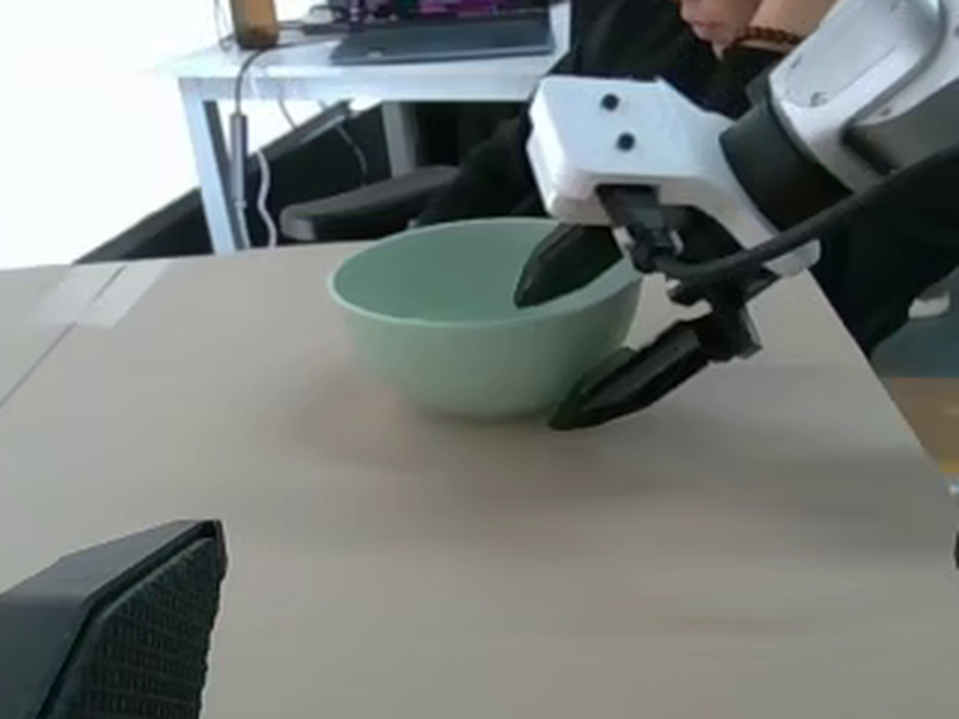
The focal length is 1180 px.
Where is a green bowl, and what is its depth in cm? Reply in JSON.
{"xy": [399, 283], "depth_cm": 54.3}
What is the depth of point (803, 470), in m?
0.42
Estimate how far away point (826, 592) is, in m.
0.36
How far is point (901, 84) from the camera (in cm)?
34.7
